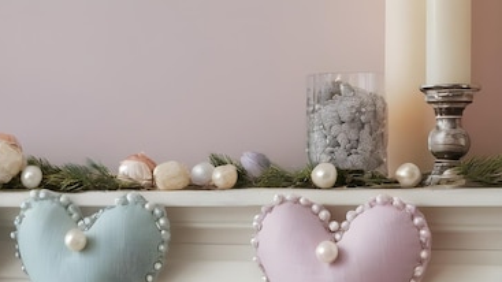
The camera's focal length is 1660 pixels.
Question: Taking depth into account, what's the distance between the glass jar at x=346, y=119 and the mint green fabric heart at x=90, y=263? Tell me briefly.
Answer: Straight line: 0.23 m.

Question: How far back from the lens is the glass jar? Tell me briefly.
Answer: Its depth is about 1.30 m.

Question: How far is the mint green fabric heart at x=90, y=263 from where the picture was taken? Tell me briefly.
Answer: The mint green fabric heart at x=90, y=263 sits about 1.34 m away.

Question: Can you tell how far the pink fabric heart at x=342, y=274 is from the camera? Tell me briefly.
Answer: It's roughly 1.28 m from the lens.

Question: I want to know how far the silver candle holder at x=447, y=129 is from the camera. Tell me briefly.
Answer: Around 1.29 m.

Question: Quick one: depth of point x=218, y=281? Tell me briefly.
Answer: It's 1.34 m away.

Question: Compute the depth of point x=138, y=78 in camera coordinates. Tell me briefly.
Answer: Approximately 1.45 m.

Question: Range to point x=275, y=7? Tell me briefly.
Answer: Close to 1.40 m.

